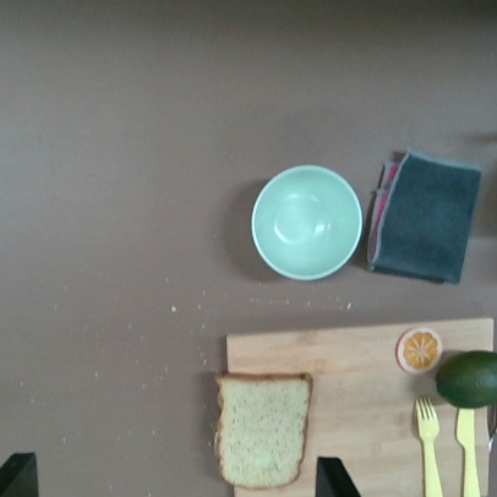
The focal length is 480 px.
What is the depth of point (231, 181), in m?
0.547
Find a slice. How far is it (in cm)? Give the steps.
Pixel: (262, 425)
Opposite edges: (216, 431), (305, 431)
Apparent span = 305 - 216 = 89 px
Real span ≈ 10.6 cm
Distance = focal length · real span / apparent span = 480 · 10.6 / 89 = 57.2 cm
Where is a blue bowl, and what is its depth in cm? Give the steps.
Pixel: (305, 223)
Opposite edges: (306, 165), (306, 279)
Apparent span = 279 - 165 = 114 px
Real span ≈ 12.1 cm
Distance = focal length · real span / apparent span = 480 · 12.1 / 114 = 50.9 cm
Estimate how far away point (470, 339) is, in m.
0.574
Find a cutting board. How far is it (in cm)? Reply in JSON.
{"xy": [362, 421], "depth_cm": 58.3}
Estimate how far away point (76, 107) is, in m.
0.526
